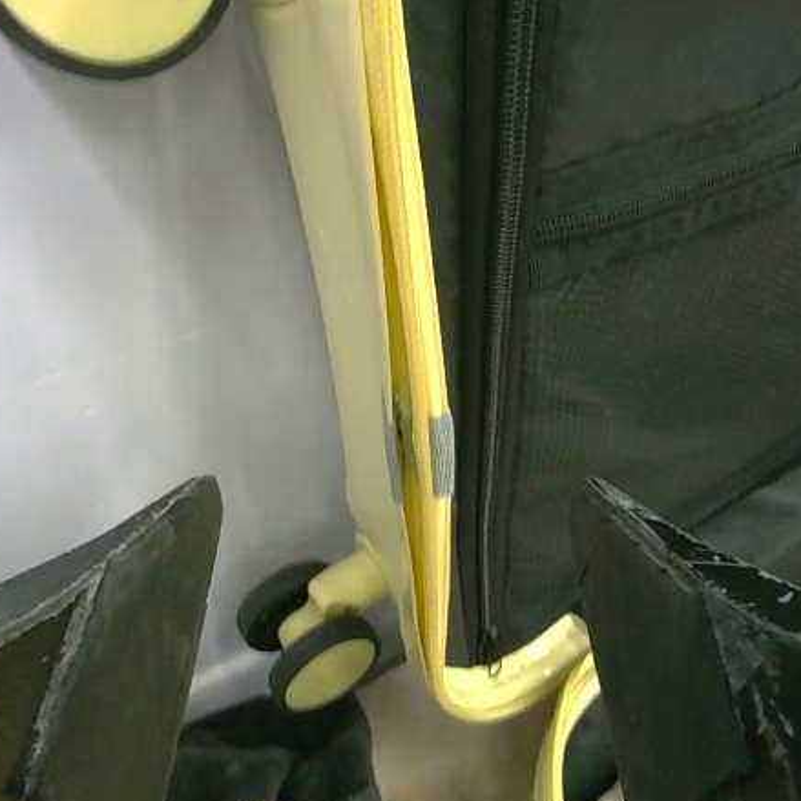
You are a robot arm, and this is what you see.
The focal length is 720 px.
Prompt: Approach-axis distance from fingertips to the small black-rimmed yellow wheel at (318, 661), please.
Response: 1.3 in

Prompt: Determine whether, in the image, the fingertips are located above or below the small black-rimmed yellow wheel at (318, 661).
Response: above

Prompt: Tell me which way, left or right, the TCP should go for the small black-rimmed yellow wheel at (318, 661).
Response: left

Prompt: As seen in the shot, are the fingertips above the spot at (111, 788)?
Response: yes

